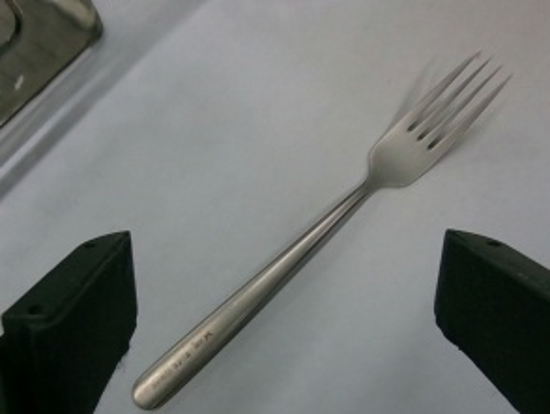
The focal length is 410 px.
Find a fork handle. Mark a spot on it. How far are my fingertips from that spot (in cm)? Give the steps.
Where the fingertips would meet: at (291, 248), depth ≈ 11.2 cm
Fork handle: at (180, 362), depth ≈ 15.4 cm
Ahead = object depth − fingertip depth = 15.4 − 11.2 = 4.2 cm
Right of the fingertips ≈ -3.8 cm
Down from the fingertips ≈ 4.6 cm
Total distance = √(ahead² + right² + down²) = √(4.2² + (-3.8)² + 4.6²) = 7.3 cm
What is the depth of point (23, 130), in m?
0.182
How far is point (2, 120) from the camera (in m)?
0.177
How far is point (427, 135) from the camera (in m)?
0.178
